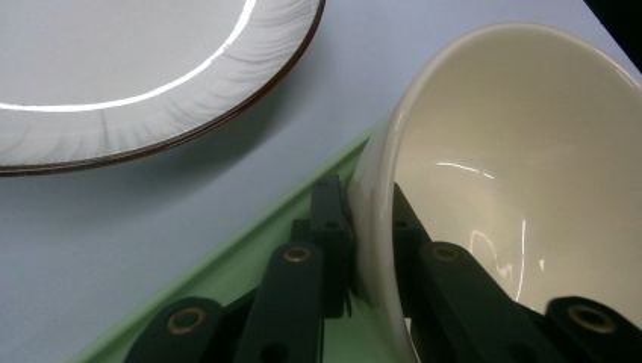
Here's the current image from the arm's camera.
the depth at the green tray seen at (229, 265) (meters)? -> 0.107 m
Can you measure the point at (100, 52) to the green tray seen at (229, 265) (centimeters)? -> 8.3 cm
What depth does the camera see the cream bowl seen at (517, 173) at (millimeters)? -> 126 mm
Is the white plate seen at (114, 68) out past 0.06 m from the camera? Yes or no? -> yes
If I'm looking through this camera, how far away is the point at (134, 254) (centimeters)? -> 10.3 cm
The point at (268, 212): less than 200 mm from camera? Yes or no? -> yes
